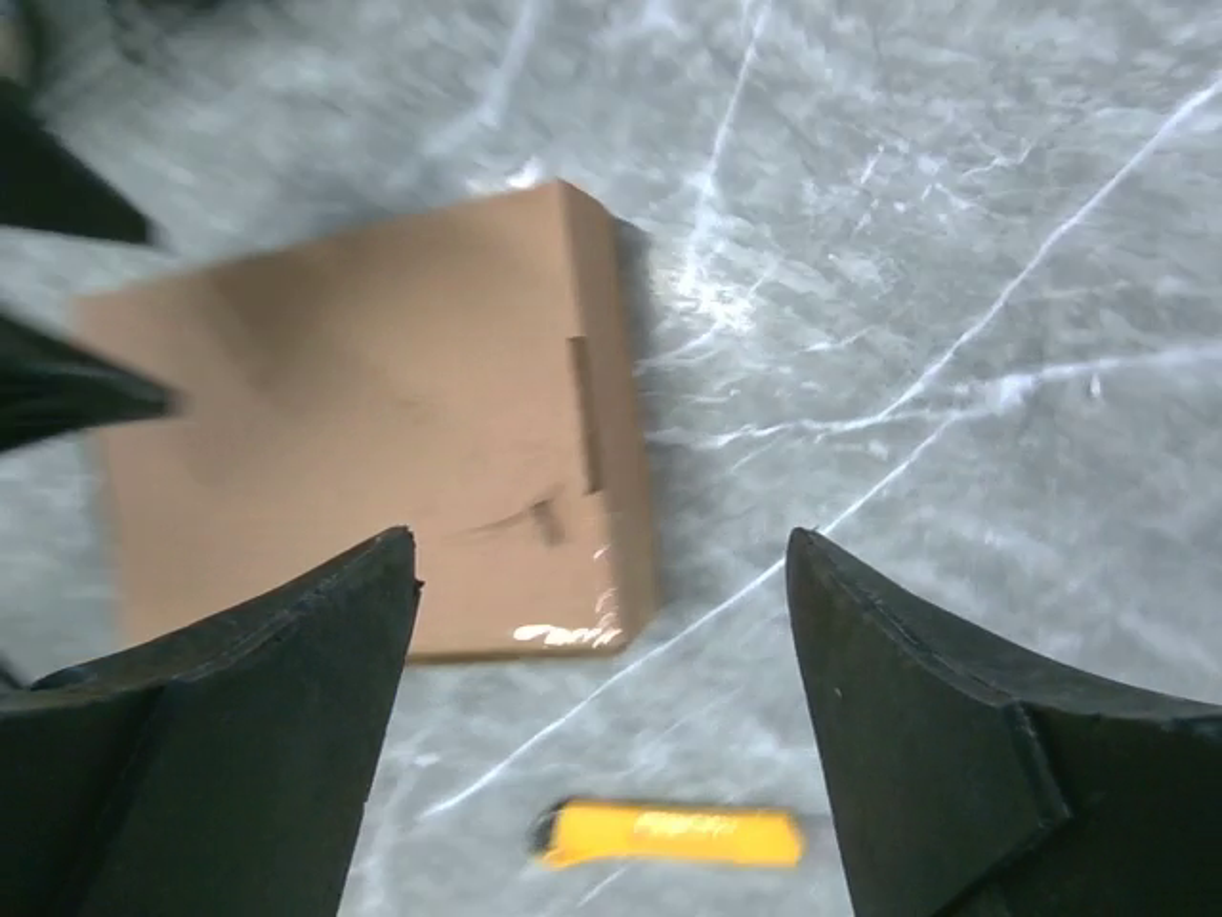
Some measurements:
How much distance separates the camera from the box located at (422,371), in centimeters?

29.9 centimeters.

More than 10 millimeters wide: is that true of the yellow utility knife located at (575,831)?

yes

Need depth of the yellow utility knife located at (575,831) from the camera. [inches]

About 13.9 inches.

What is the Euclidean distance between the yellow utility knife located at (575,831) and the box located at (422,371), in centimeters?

Roughly 22.6 centimeters in a straight line.

